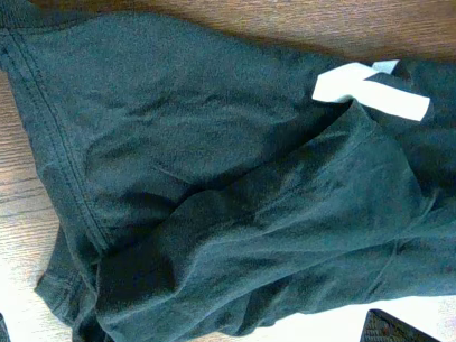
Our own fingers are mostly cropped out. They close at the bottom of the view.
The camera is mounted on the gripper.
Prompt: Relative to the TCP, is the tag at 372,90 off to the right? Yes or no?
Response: yes

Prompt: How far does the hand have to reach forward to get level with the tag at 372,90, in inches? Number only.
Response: 5.8

